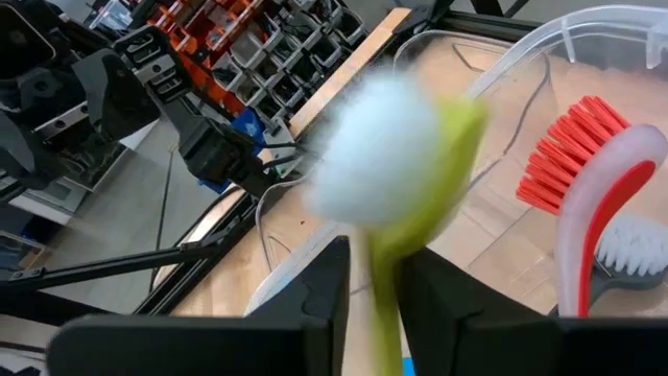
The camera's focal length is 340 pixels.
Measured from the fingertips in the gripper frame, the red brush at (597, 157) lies 117 mm right, 14 mm up and 62 mm forward.
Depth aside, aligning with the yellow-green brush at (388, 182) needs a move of 2 mm right and 29 mm up.
